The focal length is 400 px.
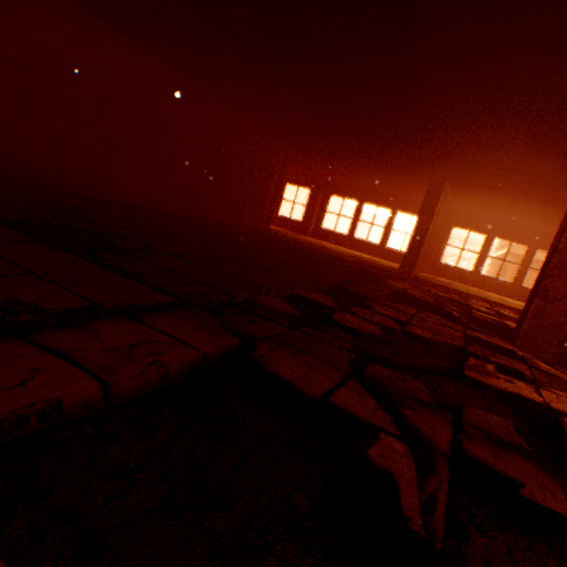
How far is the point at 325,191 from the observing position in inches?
685

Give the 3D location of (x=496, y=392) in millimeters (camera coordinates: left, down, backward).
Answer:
(-1495, 781, -2821)

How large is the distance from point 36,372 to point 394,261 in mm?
15958

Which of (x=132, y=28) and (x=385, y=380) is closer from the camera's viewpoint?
(x=385, y=380)

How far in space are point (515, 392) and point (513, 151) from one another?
230 inches

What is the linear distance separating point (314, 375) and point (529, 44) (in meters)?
3.93

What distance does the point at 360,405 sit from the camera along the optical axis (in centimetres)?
169

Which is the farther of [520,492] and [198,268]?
[198,268]

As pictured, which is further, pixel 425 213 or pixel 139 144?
pixel 425 213

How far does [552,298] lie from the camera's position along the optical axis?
5749 mm

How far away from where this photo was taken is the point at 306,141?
11326 mm

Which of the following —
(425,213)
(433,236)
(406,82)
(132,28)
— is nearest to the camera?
(406,82)

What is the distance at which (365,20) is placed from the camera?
4.24 meters

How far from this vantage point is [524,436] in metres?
2.26

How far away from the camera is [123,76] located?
7179 mm

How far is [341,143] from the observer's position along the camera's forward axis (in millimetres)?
10360

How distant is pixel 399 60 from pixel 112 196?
542 centimetres

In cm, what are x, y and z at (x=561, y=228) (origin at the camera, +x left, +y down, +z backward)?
(-385, -73, -577)

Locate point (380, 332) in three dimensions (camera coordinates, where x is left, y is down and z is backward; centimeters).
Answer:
(-81, 42, -339)

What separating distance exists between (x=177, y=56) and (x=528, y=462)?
7.71 metres

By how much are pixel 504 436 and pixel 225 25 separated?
551 cm

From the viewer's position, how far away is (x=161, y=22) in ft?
19.2

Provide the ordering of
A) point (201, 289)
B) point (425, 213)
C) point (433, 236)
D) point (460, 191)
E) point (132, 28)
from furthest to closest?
point (433, 236) > point (460, 191) > point (425, 213) > point (132, 28) > point (201, 289)
